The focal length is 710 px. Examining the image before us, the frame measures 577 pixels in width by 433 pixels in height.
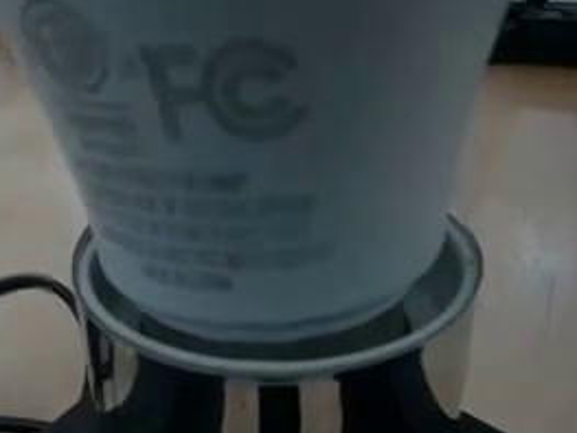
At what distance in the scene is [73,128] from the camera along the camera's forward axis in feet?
0.22

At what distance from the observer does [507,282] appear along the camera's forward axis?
237mm

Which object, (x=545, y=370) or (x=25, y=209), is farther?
(x=25, y=209)

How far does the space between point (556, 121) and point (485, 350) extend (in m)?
0.19

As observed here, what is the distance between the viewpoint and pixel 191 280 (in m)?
0.07

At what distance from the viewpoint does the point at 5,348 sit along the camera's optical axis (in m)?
0.20

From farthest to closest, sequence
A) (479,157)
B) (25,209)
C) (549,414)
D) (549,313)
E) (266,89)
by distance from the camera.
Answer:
(479,157) → (25,209) → (549,313) → (549,414) → (266,89)

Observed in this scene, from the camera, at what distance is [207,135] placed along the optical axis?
0.202 feet

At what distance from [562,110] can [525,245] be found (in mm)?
141

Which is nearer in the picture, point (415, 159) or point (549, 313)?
point (415, 159)

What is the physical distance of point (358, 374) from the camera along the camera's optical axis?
0.08 meters

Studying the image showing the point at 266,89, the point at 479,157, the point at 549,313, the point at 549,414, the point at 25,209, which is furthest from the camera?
the point at 479,157

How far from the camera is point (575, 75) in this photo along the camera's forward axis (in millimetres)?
423

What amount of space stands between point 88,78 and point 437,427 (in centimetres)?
5.7

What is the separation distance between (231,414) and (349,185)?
0.098 ft

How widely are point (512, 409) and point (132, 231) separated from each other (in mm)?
141

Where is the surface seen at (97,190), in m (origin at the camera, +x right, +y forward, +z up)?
(-0.020, 0.071, 0.003)

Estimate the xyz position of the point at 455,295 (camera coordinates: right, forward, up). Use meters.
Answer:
(0.018, 0.082, -0.009)

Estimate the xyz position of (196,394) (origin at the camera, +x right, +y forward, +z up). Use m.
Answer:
(-0.010, 0.078, -0.020)

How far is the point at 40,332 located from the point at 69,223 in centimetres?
7.2

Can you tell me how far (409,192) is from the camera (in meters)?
0.07

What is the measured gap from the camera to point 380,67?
0.196ft
